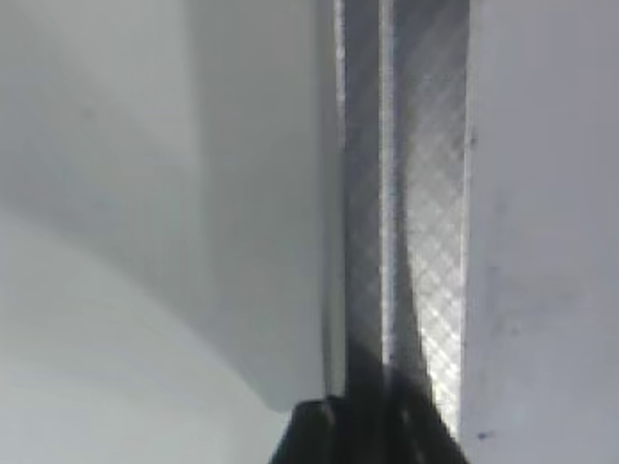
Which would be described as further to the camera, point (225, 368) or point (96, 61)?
point (225, 368)

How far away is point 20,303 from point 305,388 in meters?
0.042

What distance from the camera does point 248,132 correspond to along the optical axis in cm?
11.4

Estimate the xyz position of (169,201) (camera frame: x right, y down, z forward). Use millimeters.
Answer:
(-19, -4, 117)

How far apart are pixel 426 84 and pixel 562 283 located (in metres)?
0.038

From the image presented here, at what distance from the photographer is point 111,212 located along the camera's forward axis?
0.117 m

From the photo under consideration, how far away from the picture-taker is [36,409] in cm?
12.9

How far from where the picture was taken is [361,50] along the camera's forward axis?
11.1cm

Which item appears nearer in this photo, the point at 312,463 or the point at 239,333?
the point at 312,463

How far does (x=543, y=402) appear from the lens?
137 millimetres

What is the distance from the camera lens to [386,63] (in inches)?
4.39

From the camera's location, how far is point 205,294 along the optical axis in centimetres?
12.4

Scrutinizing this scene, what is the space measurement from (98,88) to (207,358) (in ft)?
0.138

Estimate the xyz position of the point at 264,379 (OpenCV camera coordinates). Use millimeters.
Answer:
(-7, 22, 131)

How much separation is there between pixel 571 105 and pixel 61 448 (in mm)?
89

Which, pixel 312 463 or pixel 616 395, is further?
pixel 616 395

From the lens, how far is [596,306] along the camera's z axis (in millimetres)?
131

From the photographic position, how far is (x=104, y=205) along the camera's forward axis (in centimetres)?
11.6

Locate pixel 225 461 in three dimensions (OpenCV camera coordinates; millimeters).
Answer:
(-13, 36, 137)

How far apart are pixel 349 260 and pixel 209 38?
3.5 centimetres

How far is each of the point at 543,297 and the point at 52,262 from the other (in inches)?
2.76
